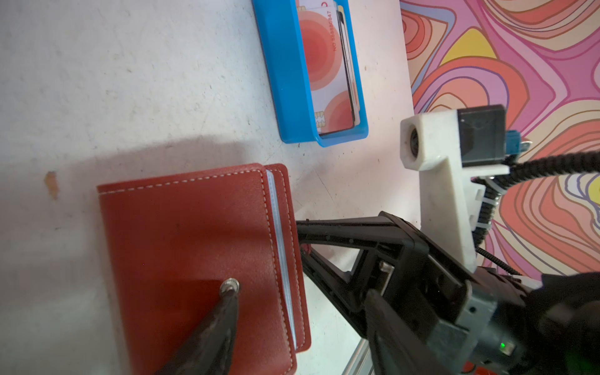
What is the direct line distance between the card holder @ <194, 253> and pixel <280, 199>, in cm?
4.6 centimetres.
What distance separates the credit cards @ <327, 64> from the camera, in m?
0.162 metres.
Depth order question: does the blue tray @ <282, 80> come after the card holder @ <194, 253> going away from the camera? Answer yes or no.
Yes.
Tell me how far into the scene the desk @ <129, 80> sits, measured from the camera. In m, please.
0.097 metres.
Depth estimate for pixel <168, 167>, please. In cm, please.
10.6 centimetres.
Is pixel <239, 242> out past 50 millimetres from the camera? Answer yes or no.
Yes.
